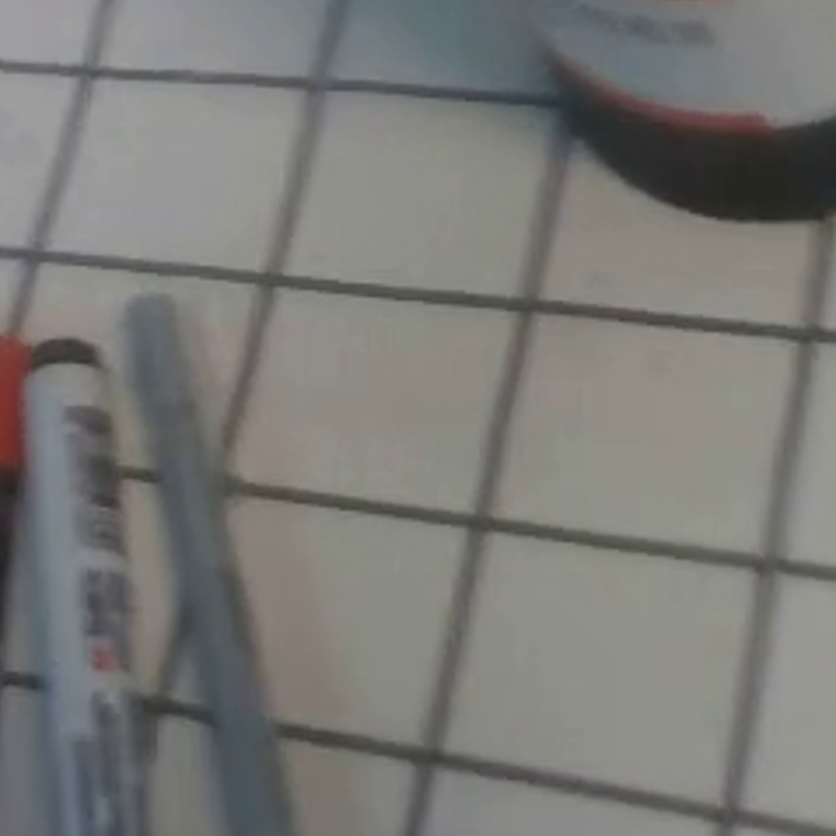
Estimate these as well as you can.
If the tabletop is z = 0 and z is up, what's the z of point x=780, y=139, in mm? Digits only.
23
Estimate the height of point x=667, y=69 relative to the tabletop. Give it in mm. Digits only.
41
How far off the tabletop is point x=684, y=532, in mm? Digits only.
0
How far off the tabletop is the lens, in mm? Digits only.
307
